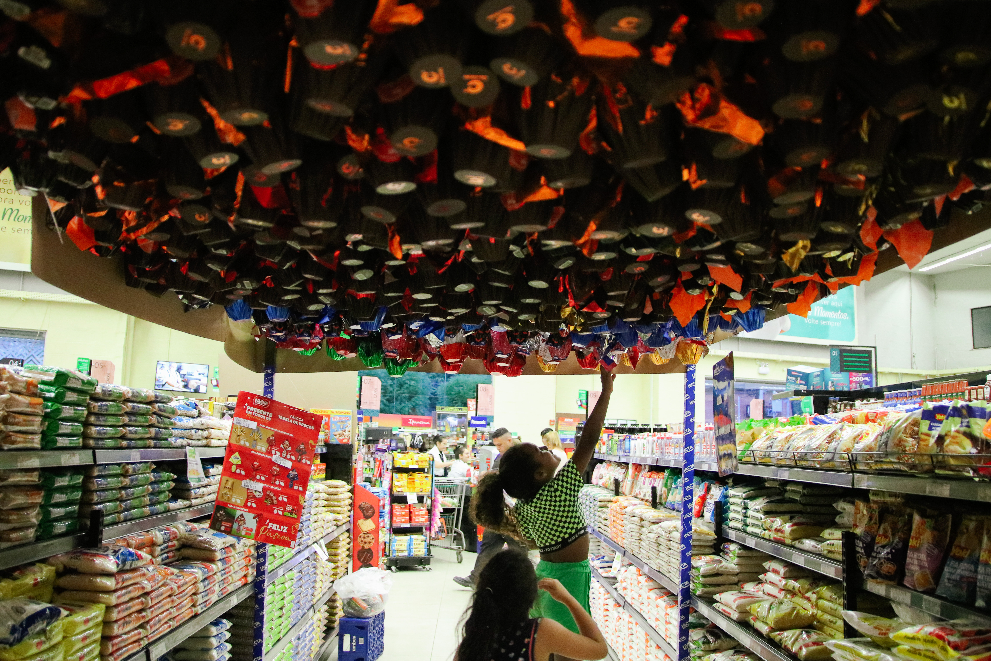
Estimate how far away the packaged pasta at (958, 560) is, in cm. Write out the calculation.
Edge pixels: (969, 514), (954, 601)
Real size: about 24.7 cm
Size in the image = sqrt((969 - 954)^2 + (601 - 514)^2) = 88 px
Focal length: about 670 px
Distance from the camera = focal length * real size / size in the image = 670 * 24.7 / 88 = 188.1 cm
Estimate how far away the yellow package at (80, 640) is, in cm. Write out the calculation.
Edge pixels: (64, 656), (102, 623)
Real size: about 15.5 cm
Size in the image = sqrt((102 - 64)^2 + (656 - 623)^2) = 50 px
Distance from the camera = focal length * real size / size in the image = 670 * 15.5 / 50 = 207.7 cm
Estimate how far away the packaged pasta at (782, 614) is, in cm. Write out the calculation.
Edge pixels: (750, 612), (814, 615)
Real size: about 26.0 cm
Size in the image = sqrt((814 - 750)^2 + (615 - 612)^2) = 64 px
Distance from the camera = focal length * real size / size in the image = 670 * 26.0 / 64 = 272.2 cm
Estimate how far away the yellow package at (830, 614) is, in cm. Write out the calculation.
Edge pixels: (817, 599), (842, 630)
Real size: about 15.6 cm
Size in the image = sqrt((842 - 817)^2 + (630 - 599)^2) = 40 px
Distance from the camera = focal length * real size / size in the image = 670 * 15.6 / 40 = 261.3 cm
